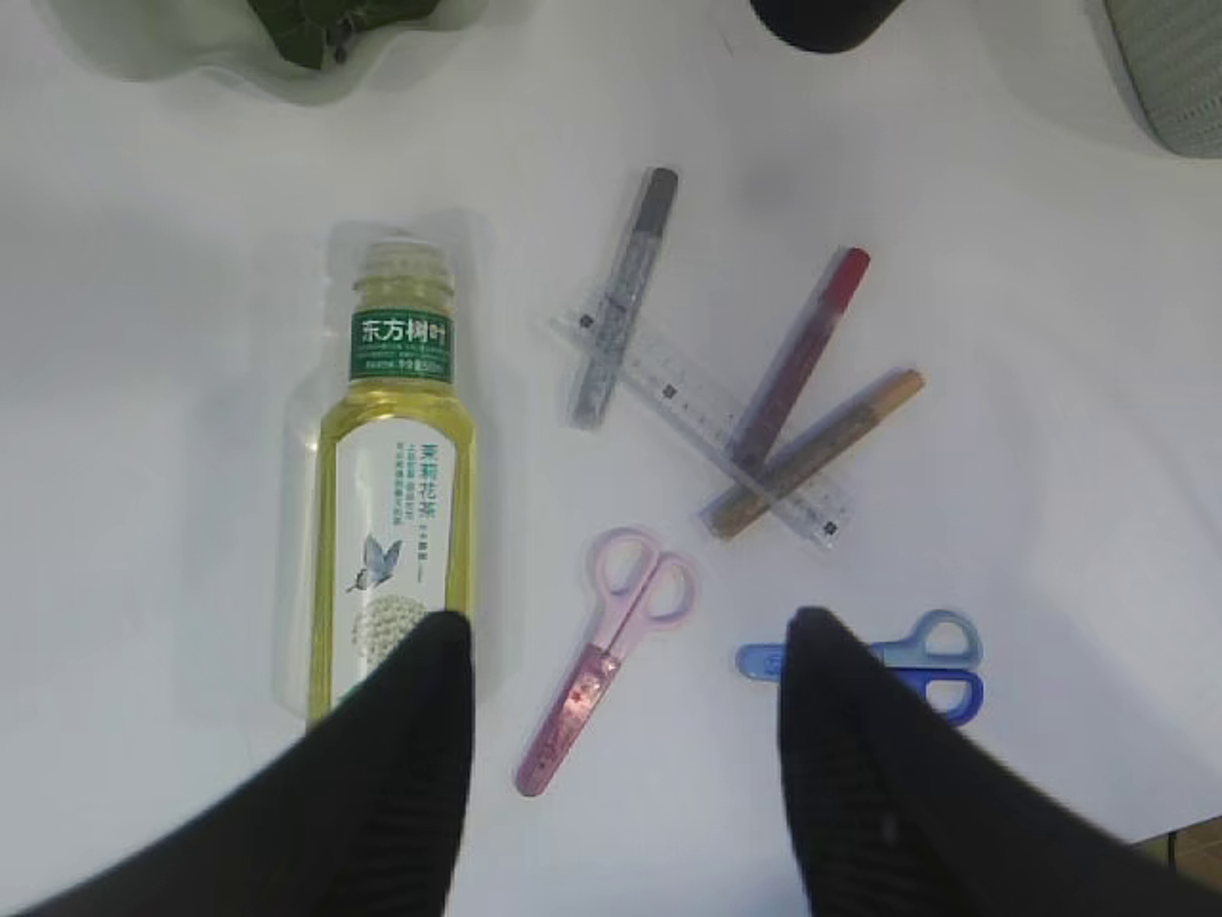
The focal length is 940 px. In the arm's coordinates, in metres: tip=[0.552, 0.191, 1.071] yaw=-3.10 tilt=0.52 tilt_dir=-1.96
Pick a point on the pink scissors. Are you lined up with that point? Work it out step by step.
Pink scissors: pixel (631, 616)
Going straight down, the gripper lands at: (469, 583)
Offset right in the image: about 0.076 m
Offset up in the image: about -0.018 m
Image right, in the arm's axes = (cos(yaw), sin(yaw)) = (cos(-3.10), sin(-3.10)) = (-0.999, -0.042)
Image up, in the arm's axes = (-sin(yaw), cos(yaw)) = (0.042, -0.999)
Move = offset right * image right + offset up * image up = 0.076 * (-0.999, -0.042) + (-0.018) * (0.042, -0.999) = (-0.077, 0.015) m
New position = tip + move = (0.552, 0.191) + (-0.077, 0.015) = (0.475, 0.206) m
Length of the move = sqrt((-0.077)^2 + 0.015^2) = 0.078 m
Lined up (within 0.02 m)? 0.078 >= 0.02, so no
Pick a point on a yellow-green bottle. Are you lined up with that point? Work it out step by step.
Yellow-green bottle: pixel (396, 444)
Going straight down, the gripper lands at: (469, 583)
Offset right in the image: about -0.030 m
Offset up in the image: about 0.053 m
Image right, in the arm's axes = (cos(yaw), sin(yaw)) = (cos(-3.10), sin(-3.10)) = (-0.999, -0.042)
Image up, in the arm's axes = (-sin(yaw), cos(yaw)) = (0.042, -0.999)
Move = offset right * image right + offset up * image up = -0.030 * (-0.999, -0.042) + 0.053 * (0.042, -0.999) = (0.032, -0.052) m
New position = tip + move = (0.552, 0.191) + (0.032, -0.052) = (0.584, 0.139) m
Length of the move = sqrt(0.032^2 + (-0.052)^2) = 0.061 m
Lined up (within 0.02 m)? 0.061 >= 0.02, so no
